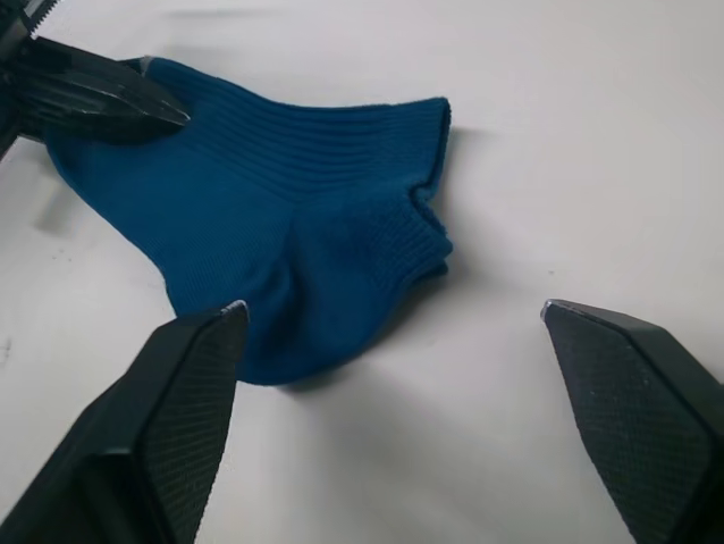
Operator: How far off is the spot at (20, 86) from whoever took this picture?
Robot: Approximately 181 millimetres.
Operator: How far off is the sock at (281, 214) from whoever took this picture?
Robot: Approximately 148 millimetres.
Operator: How far off is the spot at (301, 150) from whoever took this picture?
Robot: Approximately 158 millimetres.
Operator: How far off is the spot at (563, 375) from whoever took this picture?
Robot: Approximately 94 millimetres.
Operator: How far off is the spot at (272, 164) from whoever took this picture?
Robot: Approximately 162 millimetres.
Operator: How far off is the spot at (90, 217) from whoever took this picture?
Robot: Approximately 203 millimetres.
